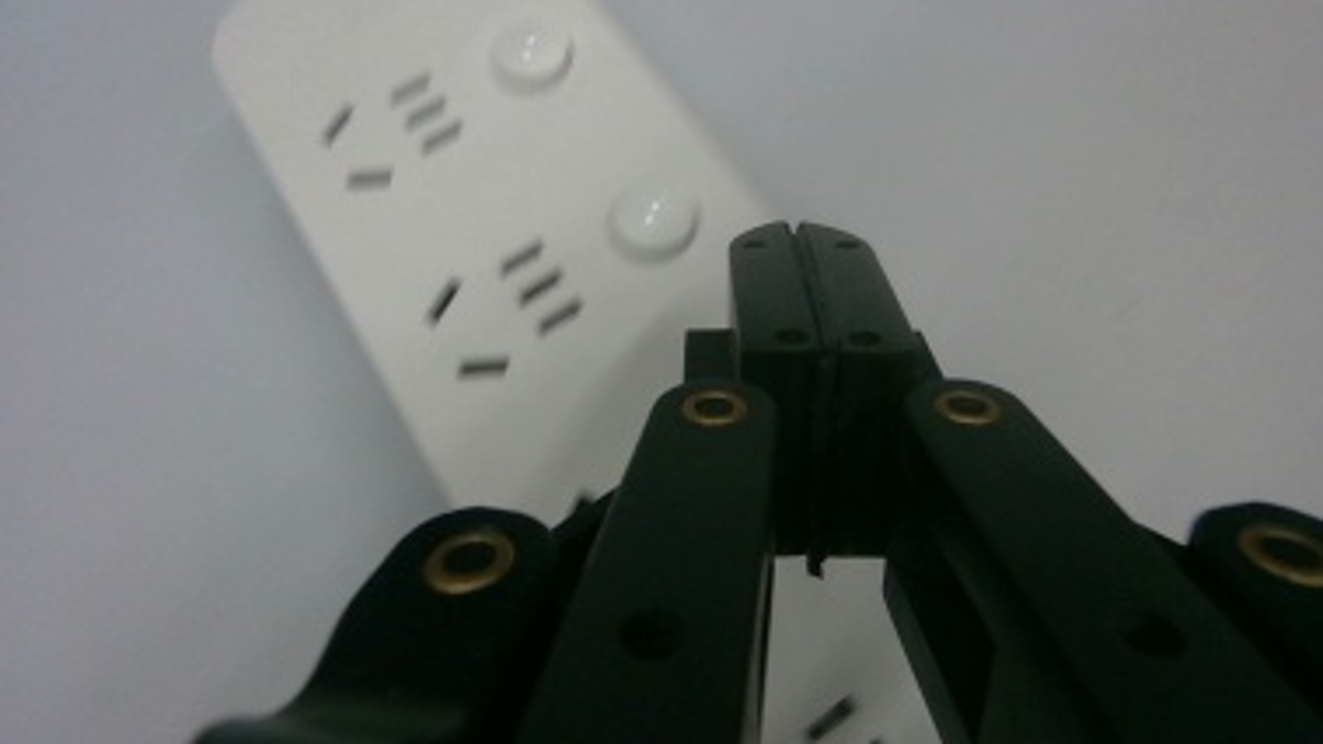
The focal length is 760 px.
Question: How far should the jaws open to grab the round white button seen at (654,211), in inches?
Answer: Around 0.6 inches across.

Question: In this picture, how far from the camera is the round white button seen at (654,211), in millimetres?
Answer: It's 126 millimetres away.

